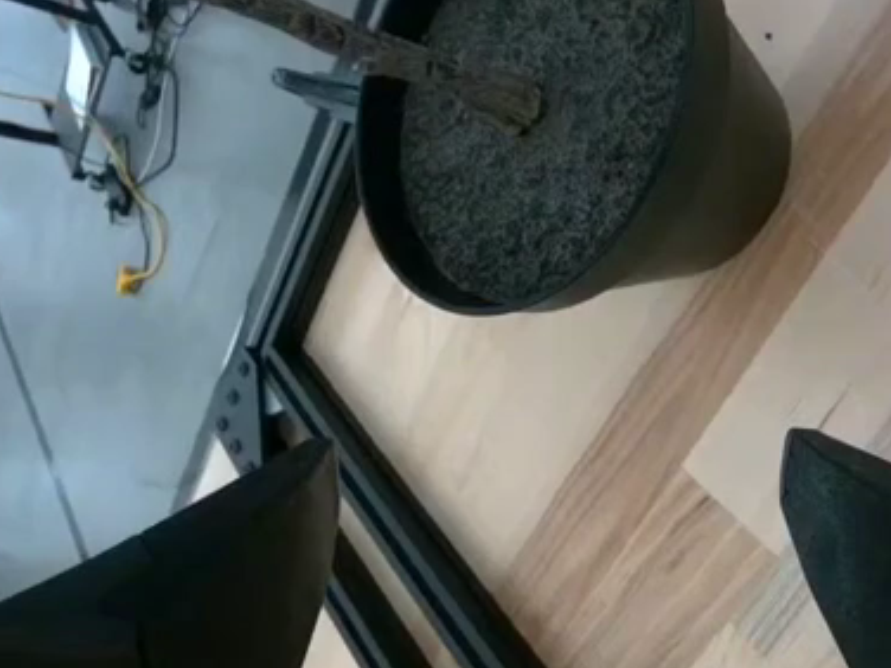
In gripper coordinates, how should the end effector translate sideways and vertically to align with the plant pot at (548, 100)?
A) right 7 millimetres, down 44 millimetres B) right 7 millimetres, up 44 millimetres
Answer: B
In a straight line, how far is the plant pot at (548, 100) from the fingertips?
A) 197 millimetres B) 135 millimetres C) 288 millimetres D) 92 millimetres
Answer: B
